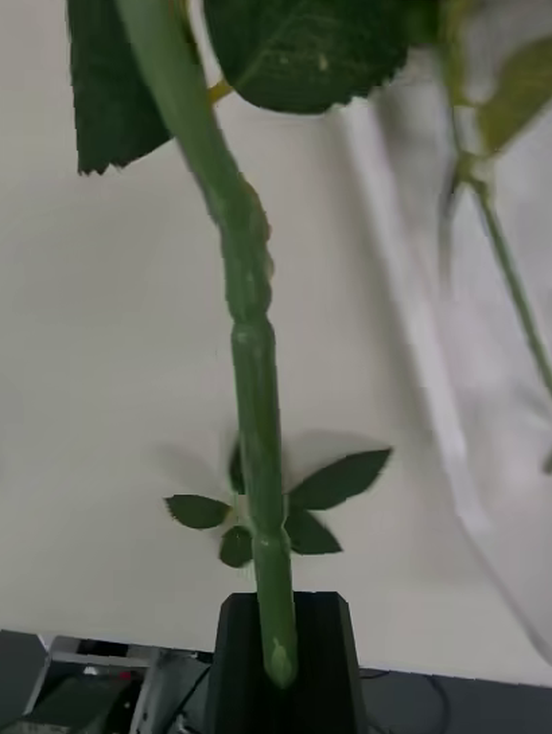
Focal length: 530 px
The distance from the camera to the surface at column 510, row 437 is 11.8in.
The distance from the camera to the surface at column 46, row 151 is 12.8in.
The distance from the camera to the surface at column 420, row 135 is 10.2in.
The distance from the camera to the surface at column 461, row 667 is 14.8in.
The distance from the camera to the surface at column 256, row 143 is 11.3in.
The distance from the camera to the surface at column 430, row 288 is 11.2in.
